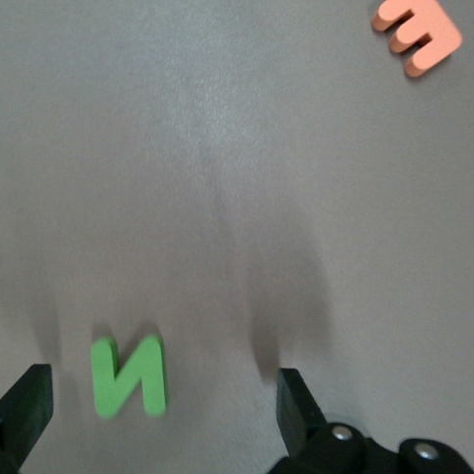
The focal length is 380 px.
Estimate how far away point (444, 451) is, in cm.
9.5
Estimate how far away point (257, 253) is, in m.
0.161
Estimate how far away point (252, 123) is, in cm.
16.0
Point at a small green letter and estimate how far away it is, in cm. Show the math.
Pixel: (115, 384)
Edges: (93, 379), (164, 375)
Span in pixels = √((164 − 93)² + (379 − 375)²) = 71 px
Actual span ≈ 3.0 cm
Depth = focal length × actual span ÷ span in pixels = 380 × 3.0 ÷ 71 = 16.1 cm
